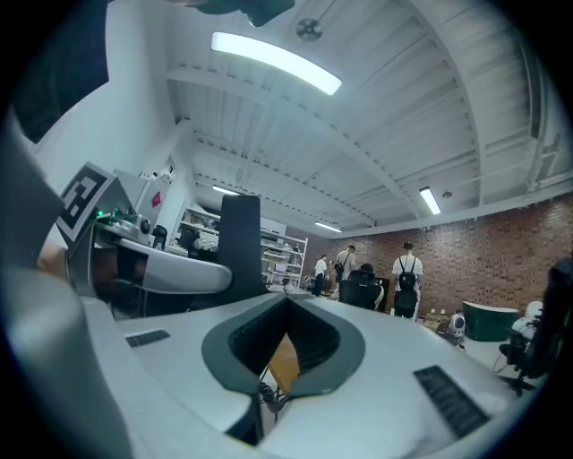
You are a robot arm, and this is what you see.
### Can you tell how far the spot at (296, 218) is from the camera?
Roughly 498.3 centimetres.

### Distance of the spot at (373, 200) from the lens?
Roughly 314.8 centimetres.

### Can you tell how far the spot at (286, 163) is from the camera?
Roughly 266.4 centimetres.

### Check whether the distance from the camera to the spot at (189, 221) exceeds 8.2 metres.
No.

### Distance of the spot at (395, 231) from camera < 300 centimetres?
No.

